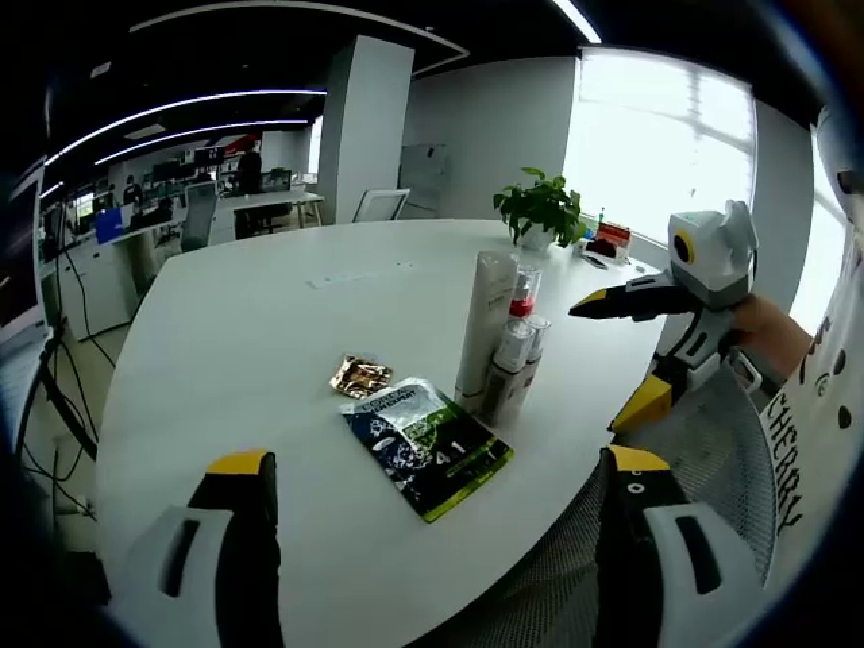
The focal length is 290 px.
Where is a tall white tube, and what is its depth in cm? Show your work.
Position in the image: (485, 324)
Edges: (466, 327), (501, 332)
Size in pixels = sqrt((501 - 466)^2 + (332 - 327)^2) = 35 px
Real size: about 3.3 cm
Depth = focal length * real size / size in pixels = 290 * 3.3 / 35 = 27.3 cm
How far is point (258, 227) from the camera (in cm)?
272.8
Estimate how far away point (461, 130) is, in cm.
276.6
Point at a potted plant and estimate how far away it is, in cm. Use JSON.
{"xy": [543, 209], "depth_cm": 96.1}
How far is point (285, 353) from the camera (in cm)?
36.5
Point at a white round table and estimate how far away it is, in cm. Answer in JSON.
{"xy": [257, 336], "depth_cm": 38.5}
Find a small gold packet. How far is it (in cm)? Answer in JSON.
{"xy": [361, 375], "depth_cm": 34.6}
